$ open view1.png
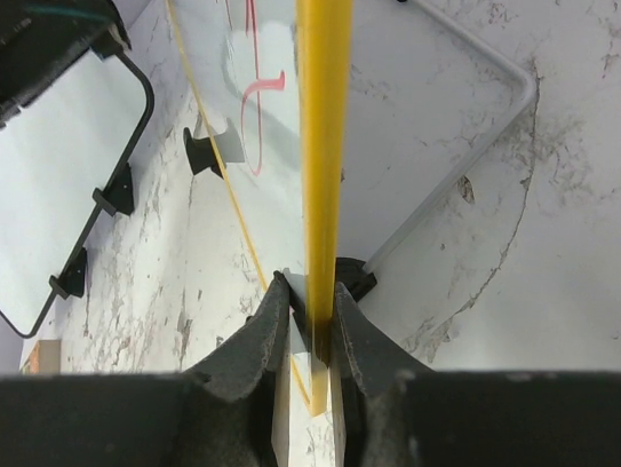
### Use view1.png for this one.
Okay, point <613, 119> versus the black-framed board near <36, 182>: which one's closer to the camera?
point <613, 119>

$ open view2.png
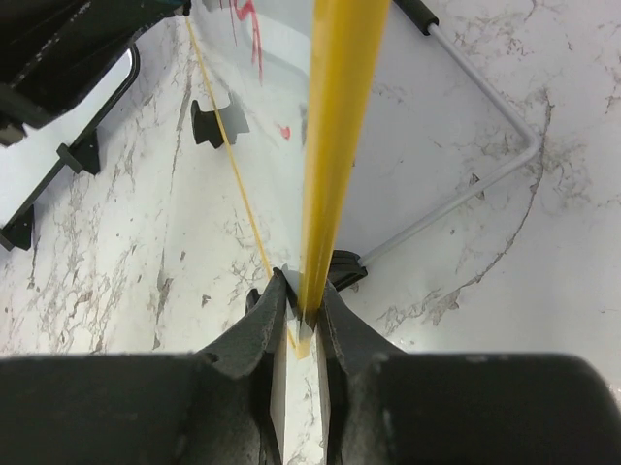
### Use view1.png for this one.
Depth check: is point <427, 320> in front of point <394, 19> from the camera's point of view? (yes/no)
yes

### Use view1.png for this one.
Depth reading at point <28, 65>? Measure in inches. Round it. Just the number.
9

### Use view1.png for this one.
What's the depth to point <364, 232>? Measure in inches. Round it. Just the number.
8

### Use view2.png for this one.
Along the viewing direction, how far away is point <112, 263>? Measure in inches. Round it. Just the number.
14

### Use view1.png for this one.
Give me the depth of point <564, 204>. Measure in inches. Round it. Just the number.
6

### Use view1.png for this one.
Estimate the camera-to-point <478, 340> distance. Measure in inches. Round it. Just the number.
6

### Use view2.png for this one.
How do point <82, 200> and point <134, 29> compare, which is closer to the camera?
point <134, 29>

